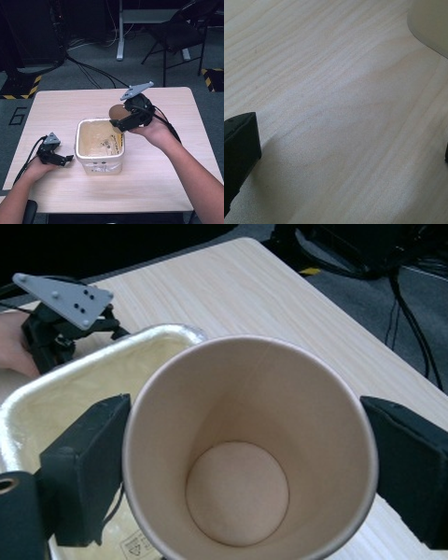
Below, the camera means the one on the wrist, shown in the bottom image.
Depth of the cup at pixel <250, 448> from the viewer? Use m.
0.161

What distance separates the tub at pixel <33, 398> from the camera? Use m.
0.210

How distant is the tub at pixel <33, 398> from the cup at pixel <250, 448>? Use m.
0.159

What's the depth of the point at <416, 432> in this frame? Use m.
0.072

